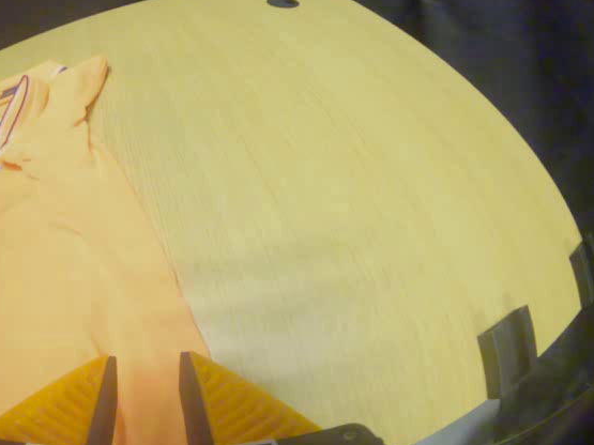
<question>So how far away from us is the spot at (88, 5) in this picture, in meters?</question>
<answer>about 0.415 m</answer>
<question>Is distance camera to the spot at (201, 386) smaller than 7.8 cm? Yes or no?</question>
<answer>no</answer>
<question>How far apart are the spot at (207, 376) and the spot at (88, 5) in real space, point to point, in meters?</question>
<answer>about 0.667 m</answer>
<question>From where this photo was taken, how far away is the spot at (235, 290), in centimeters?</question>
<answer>about 21.8 cm</answer>
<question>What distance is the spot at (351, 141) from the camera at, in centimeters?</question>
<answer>about 30.0 cm</answer>
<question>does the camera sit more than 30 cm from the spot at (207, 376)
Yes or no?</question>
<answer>no</answer>
